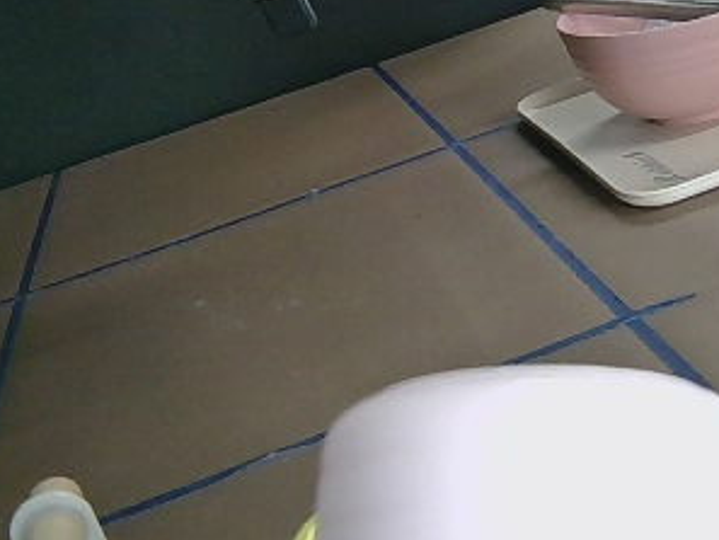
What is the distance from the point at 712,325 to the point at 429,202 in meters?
0.334

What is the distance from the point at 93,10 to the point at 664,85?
0.725 meters

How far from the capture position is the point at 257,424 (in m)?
0.664

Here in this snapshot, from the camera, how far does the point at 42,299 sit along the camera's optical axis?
96.5 cm

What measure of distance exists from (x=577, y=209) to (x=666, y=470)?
0.650 meters

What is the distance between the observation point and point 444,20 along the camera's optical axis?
1362mm

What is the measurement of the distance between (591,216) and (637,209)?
32 mm

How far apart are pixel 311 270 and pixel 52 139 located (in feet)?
1.969

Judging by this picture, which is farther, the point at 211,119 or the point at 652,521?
the point at 211,119

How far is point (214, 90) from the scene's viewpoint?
4.402 feet

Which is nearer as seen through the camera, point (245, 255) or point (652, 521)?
point (652, 521)

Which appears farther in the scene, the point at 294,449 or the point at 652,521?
the point at 294,449

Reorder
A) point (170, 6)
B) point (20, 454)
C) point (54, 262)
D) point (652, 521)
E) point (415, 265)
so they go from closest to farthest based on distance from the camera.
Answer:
point (652, 521) → point (20, 454) → point (415, 265) → point (54, 262) → point (170, 6)

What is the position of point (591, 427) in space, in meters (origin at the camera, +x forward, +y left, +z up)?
(0.163, -0.034, -0.023)

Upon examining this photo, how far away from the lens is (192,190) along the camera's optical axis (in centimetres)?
112.4

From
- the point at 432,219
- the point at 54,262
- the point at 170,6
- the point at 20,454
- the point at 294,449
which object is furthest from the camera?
the point at 170,6

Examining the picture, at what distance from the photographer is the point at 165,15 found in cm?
129.9

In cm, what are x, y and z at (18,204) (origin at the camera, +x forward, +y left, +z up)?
(126.0, 37.3, 7.3)

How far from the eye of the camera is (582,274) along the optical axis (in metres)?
0.703

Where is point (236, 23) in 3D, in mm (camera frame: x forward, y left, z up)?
(1316, 146, 292)

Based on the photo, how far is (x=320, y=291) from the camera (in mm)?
806

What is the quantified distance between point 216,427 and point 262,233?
299mm

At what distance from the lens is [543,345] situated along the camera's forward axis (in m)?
0.643
